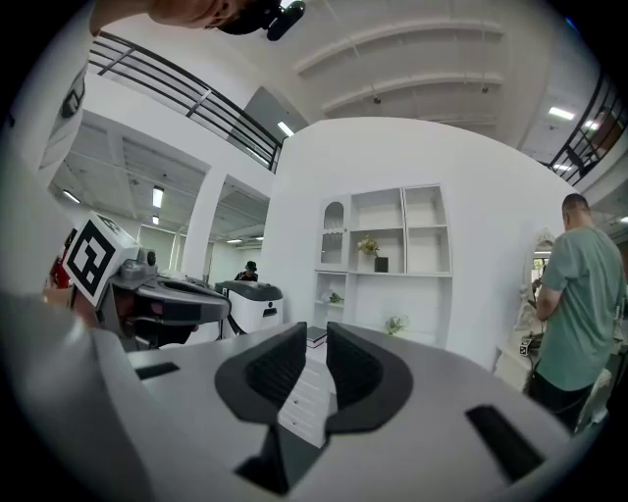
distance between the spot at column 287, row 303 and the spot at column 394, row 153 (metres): 2.0
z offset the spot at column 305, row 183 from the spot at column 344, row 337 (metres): 1.7
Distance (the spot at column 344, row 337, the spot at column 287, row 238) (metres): 1.8
